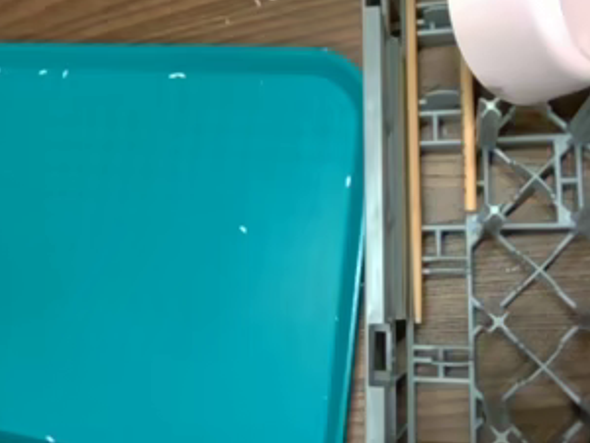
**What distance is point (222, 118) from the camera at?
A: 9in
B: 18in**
B: 18in

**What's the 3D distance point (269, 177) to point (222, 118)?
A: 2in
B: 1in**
A: 2in

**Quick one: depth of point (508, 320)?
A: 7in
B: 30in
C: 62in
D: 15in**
D: 15in

